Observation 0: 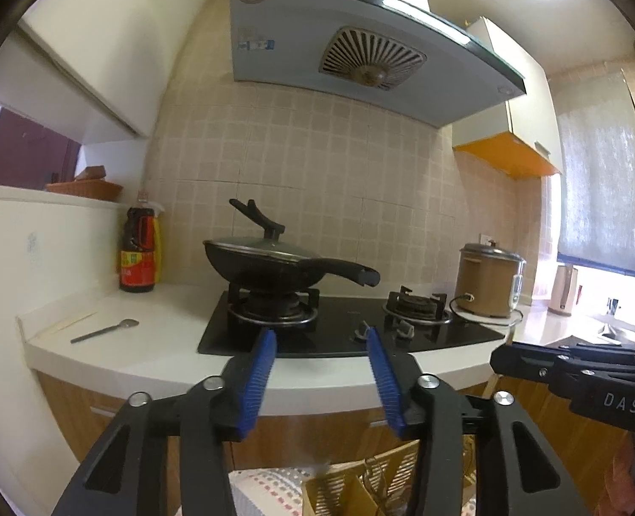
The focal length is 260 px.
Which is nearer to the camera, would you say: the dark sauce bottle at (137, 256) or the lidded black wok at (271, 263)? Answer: lidded black wok
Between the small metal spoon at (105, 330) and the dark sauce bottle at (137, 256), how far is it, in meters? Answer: 0.301
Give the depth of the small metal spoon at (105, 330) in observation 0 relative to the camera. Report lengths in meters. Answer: 0.354
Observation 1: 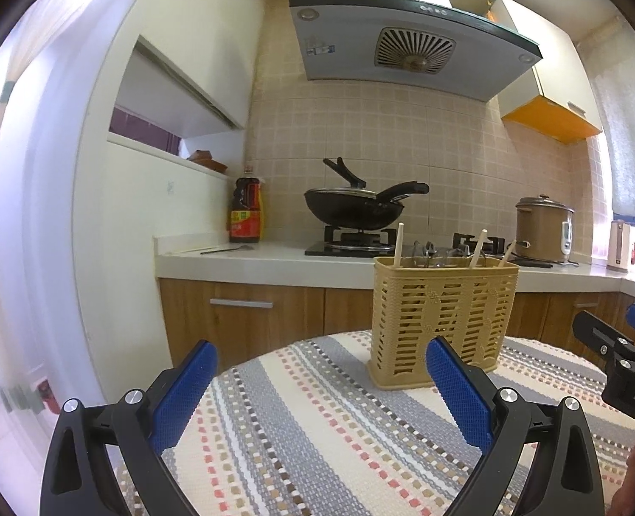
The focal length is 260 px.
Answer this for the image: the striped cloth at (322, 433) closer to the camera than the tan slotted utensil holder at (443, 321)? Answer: Yes
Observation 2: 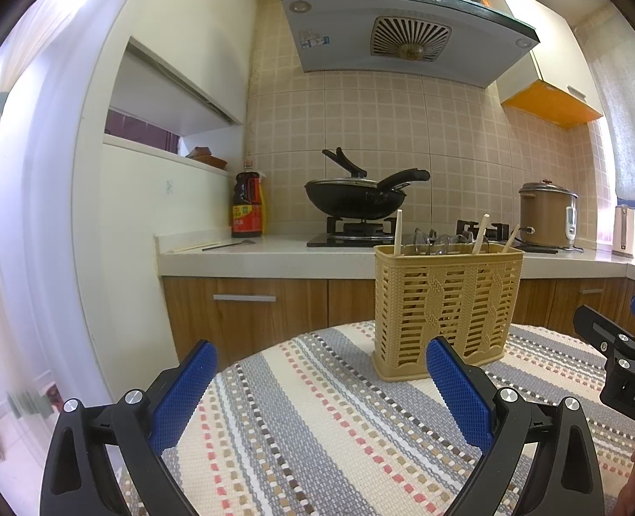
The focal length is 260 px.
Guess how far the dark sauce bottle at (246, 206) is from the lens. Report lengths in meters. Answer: 0.895
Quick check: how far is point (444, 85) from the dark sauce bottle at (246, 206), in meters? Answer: 1.049
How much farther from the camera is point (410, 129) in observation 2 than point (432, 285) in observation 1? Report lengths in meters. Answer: 0.731
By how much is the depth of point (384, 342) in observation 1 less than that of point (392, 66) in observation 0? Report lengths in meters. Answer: 0.381
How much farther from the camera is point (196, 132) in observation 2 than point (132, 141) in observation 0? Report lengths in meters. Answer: 0.343
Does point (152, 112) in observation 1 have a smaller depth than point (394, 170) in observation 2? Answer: Yes
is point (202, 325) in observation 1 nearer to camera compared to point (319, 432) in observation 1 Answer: No
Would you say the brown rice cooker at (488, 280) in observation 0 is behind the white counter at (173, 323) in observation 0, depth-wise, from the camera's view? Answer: Yes
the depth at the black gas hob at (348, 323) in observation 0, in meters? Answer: 0.600
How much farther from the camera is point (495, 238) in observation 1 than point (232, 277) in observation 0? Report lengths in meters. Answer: 0.161
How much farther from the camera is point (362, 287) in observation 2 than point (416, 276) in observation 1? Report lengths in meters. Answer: 0.265
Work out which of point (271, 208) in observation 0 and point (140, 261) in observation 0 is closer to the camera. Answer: point (140, 261) in observation 0
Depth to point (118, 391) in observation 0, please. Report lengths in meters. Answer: 0.257
